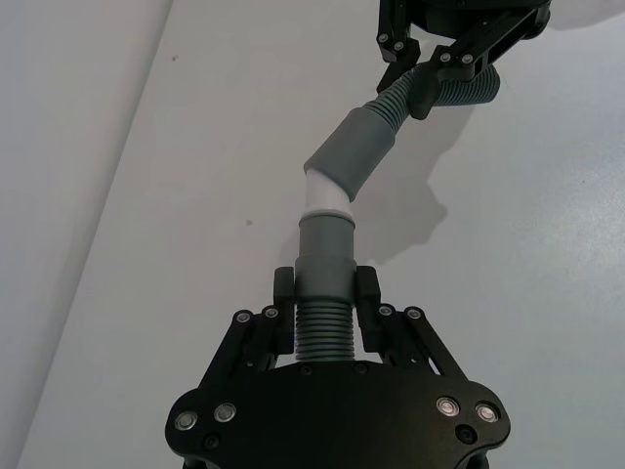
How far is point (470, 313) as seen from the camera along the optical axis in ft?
0.81

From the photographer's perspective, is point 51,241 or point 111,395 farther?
point 51,241

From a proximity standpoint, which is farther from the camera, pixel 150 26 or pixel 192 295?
pixel 150 26

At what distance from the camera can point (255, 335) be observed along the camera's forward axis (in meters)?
0.14

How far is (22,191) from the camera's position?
34.6cm

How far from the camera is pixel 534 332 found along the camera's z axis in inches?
9.31

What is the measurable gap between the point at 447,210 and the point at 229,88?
0.902 ft

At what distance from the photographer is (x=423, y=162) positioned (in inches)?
11.68

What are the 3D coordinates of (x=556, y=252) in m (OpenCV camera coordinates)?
(0.160, 0.011, 0.250)

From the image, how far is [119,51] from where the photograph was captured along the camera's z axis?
439mm

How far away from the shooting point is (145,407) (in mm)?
255

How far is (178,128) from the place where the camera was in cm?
40.8

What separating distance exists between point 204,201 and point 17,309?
0.18 m

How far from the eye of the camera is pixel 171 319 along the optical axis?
29.0 centimetres

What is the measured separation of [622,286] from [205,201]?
31.8 cm

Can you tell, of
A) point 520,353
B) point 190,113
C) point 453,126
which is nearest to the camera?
point 520,353

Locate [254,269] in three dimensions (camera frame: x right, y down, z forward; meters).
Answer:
(-0.045, 0.026, 0.300)

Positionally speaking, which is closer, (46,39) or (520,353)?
(520,353)

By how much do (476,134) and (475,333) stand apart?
0.499ft

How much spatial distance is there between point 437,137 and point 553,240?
0.371 ft

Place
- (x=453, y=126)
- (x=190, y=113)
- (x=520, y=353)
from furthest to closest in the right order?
(x=190, y=113)
(x=453, y=126)
(x=520, y=353)

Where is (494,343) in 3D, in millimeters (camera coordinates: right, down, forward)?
(114, 67, 237)

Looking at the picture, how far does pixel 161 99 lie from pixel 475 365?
1.349 ft
